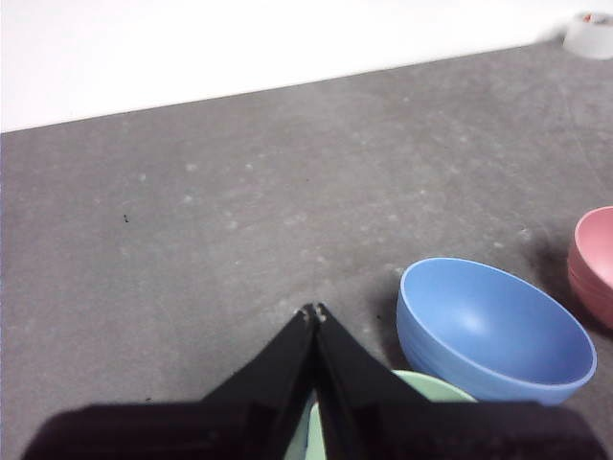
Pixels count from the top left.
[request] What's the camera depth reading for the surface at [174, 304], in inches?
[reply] That's 17.3 in.
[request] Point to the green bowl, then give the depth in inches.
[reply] [430, 385], 11.6 in
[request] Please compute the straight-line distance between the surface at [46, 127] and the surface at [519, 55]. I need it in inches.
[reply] Roughly 35.6 in in a straight line.
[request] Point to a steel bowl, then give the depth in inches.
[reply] I don't see any steel bowl in this image.
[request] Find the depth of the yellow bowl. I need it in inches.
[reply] I can't answer that: there isn't a yellow bowl in the photo.
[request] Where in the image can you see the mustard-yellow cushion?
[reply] I can't see the mustard-yellow cushion here.
